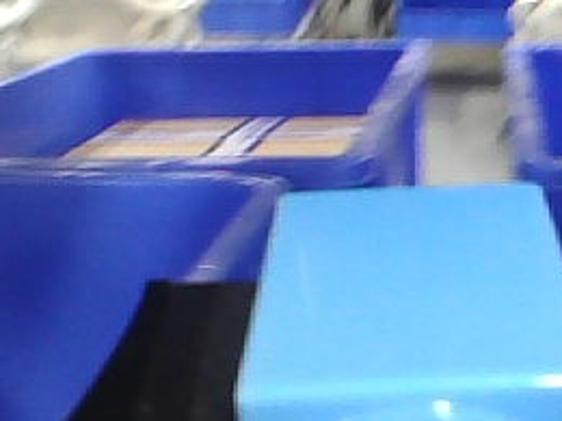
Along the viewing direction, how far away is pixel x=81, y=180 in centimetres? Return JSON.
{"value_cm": 60.2}
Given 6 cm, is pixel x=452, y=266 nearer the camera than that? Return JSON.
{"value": false}
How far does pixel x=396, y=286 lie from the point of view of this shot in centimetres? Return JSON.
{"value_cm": 9.9}
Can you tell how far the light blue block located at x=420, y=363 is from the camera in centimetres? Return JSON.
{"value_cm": 8.9}
